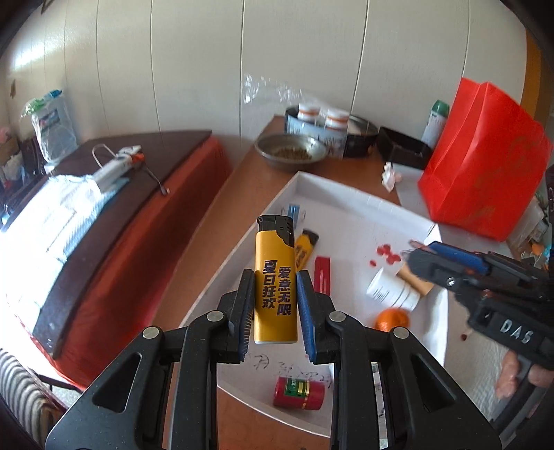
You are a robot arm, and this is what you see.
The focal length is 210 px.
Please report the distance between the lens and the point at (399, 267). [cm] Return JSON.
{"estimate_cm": 26.1}
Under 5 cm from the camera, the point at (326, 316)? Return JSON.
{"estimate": false}
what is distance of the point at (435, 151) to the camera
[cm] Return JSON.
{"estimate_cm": 35.1}
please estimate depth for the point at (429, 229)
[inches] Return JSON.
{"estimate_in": 11.1}
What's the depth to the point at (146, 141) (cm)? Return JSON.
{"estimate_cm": 69.2}
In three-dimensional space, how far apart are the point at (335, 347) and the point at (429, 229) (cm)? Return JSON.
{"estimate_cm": 31.6}
